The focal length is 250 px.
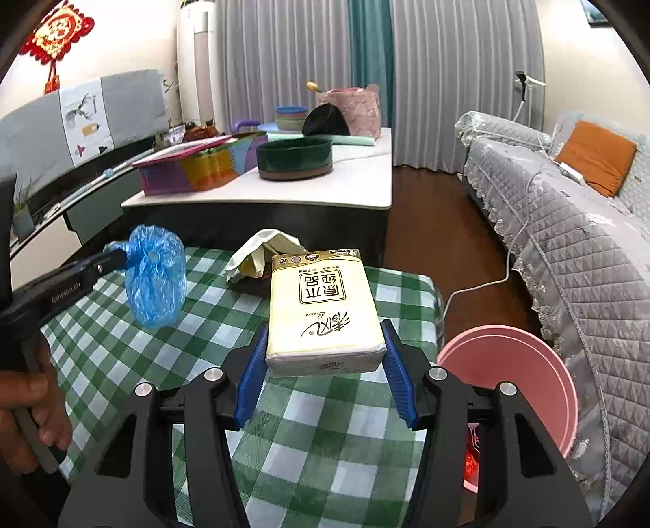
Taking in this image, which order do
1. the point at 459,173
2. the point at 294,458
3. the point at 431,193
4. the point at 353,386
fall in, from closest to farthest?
the point at 294,458
the point at 353,386
the point at 431,193
the point at 459,173

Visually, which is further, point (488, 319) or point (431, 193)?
point (431, 193)

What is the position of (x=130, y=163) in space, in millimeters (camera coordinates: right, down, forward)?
(-1228, -652, 1115)

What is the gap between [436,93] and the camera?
4.903ft

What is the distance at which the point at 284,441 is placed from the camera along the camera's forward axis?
0.580 feet

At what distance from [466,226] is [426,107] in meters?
1.188

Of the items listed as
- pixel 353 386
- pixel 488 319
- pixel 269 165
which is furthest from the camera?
pixel 488 319

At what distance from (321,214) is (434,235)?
0.891 m

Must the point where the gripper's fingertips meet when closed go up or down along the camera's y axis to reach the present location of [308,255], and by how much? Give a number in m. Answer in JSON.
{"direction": "up", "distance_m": 0.043}

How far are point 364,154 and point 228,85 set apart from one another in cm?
208.9

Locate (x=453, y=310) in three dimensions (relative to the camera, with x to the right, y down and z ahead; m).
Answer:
(0.402, 0.136, 0.698)

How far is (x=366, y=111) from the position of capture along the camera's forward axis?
711 millimetres

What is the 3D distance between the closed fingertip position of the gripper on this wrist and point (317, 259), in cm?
4.2

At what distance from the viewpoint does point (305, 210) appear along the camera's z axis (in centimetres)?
33.9

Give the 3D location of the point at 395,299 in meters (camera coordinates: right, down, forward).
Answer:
(0.091, 0.043, 0.312)

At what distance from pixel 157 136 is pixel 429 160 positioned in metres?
2.180

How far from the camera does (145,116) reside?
1.134m

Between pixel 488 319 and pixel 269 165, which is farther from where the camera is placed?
pixel 488 319

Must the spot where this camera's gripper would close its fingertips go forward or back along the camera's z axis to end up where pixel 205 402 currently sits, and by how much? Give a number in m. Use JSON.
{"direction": "back", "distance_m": 0.069}

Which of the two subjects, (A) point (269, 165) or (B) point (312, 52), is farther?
(B) point (312, 52)

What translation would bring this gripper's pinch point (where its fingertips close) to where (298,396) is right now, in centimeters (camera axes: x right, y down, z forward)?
(-2.6, 8.7, 8.5)

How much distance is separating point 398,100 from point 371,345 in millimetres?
2118

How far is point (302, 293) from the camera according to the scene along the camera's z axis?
0.123m

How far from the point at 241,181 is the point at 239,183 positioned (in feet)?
0.036

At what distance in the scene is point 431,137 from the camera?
1751 mm

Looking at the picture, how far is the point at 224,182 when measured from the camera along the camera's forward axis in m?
0.419

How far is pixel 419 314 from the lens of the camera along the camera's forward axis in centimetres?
28.8
